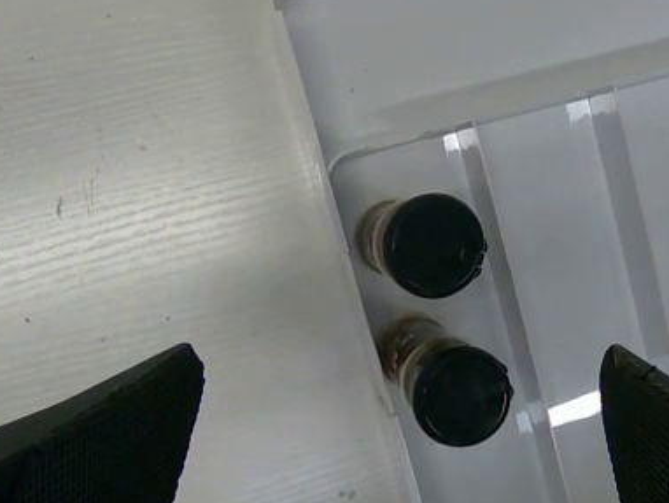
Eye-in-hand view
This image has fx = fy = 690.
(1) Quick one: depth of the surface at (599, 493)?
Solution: 38.9cm
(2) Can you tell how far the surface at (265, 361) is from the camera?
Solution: 37.2cm
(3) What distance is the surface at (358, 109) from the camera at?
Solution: 36.8cm
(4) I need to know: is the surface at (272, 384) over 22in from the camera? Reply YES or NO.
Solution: NO
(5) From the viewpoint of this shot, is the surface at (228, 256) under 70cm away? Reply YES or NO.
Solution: YES
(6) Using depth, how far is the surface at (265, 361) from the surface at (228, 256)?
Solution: 5.9cm
